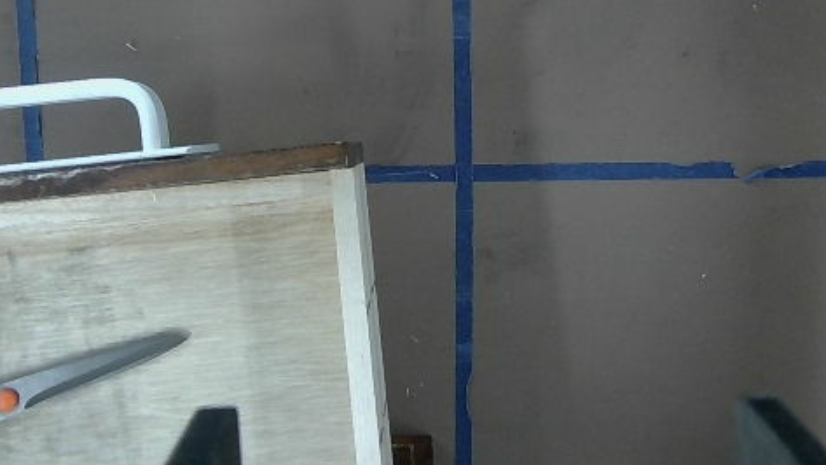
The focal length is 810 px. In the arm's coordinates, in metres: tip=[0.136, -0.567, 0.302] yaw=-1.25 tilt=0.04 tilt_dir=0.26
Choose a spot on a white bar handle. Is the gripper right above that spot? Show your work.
White bar handle: at (140, 95)
Where the gripper would land: (446, 192)
Gap right in the picture ~ -0.121 m
Gap up in the picture ~ 0.062 m
Picture right, in the arm's axes = (cos(yaw), sin(yaw)) = (cos(-1.25), sin(-1.25)) = (0.315, -0.949)
Picture up, in the arm's axes = (-sin(yaw), cos(yaw)) = (0.949, 0.315)
Move = gap right * picture right + gap up * picture up = -0.121 * (0.315, -0.949) + 0.062 * (0.949, 0.315) = (0.021, 0.134) m
New position = tip + move = (0.136, -0.567) + (0.021, 0.134) = (0.157, -0.433) m
Length of the move = sqrt(0.021**2 + 0.134**2) = 0.136 m
Lined up (within 0.02 m)? 0.136 >= 0.02, so no
